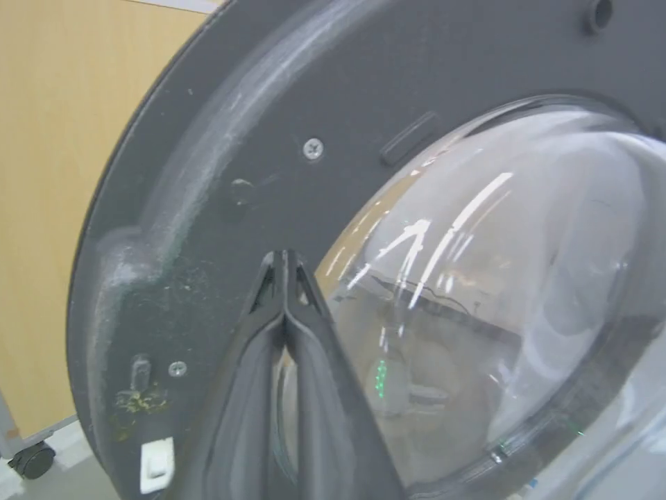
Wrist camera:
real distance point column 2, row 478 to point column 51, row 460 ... 8 cm
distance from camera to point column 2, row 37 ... 33 cm
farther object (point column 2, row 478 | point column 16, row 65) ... point column 2, row 478
